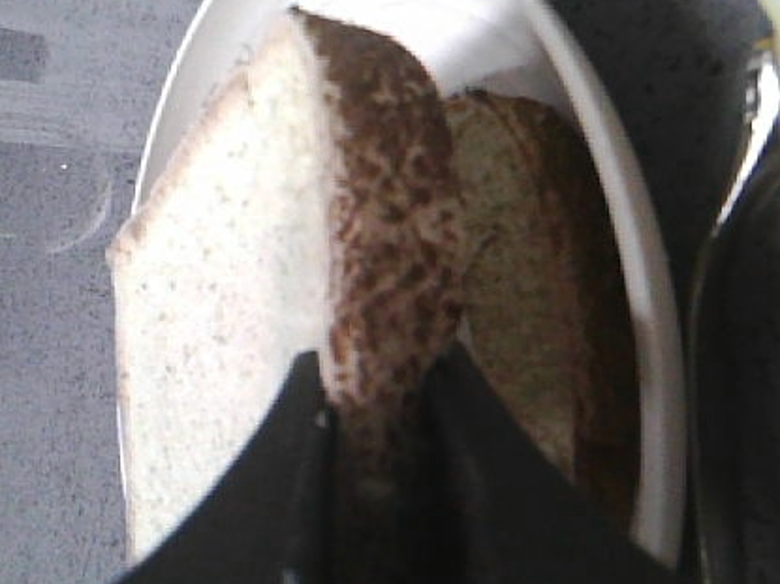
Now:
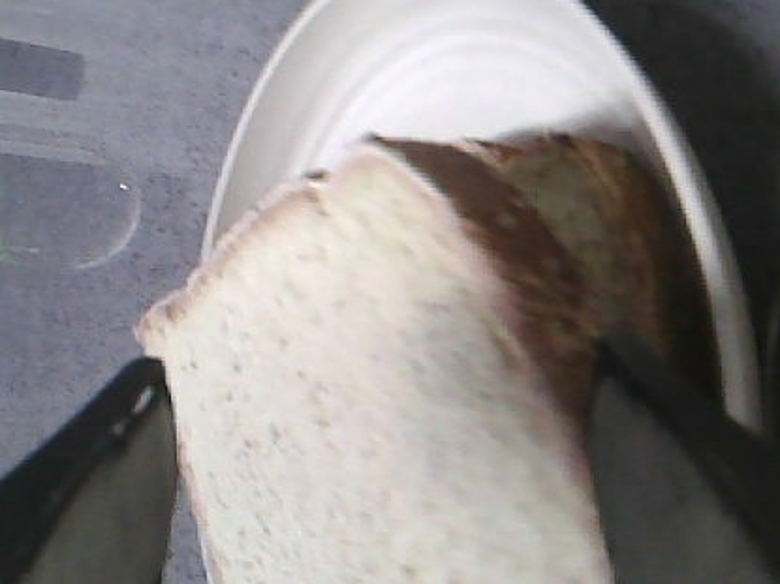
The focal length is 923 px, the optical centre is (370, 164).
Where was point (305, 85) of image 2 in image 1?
[231, 51]
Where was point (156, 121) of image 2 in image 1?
[95, 97]
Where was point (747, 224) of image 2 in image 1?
[675, 179]
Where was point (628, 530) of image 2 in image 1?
on the gripper
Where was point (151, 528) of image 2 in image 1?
on the gripper
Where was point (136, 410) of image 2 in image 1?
on the gripper
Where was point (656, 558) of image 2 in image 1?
on the gripper
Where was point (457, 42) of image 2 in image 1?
out of view
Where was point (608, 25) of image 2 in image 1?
out of view
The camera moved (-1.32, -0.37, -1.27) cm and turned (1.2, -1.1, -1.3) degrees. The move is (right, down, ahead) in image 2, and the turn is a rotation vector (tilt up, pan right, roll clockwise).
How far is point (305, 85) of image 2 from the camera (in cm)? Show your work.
Same point in image 1: (231, 51)
Lens distortion: small
Without the rotation = (231, 51) rotated by (-1.2, 1.1, 1.3) degrees = (252, 68)
Shift in x = 252 - 305 = -53 px
Pixels from centre = 252 - 370 = -118 px
Depth = (focal length × move right - pixels from centre × move ahead) / shift = (923 × (-1.32) - (-118) × (-1.27)) / (-53) = (-1218.36 - 149.86) / (-53) = -1368.22 / (-53) = 25.8 cm
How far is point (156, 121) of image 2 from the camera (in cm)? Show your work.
Same point in image 1: (95, 97)
Lens distortion: small
Without the rotation = (95, 97) rotated by (-1.2, 1.1, 1.3) degrees = (116, 111)
Shift in x = 116 - 156 = -40 px
Pixels from centre = 116 - 370 = -254 px
Depth = (focal length × move right - pixels from centre × move ahead) / shift = (923 × (-1.32) - (-254) × (-1.27)) / (-40) = (-1218.36 - 322.58) / (-40) = -1540.94 / (-40) = 38.5 cm
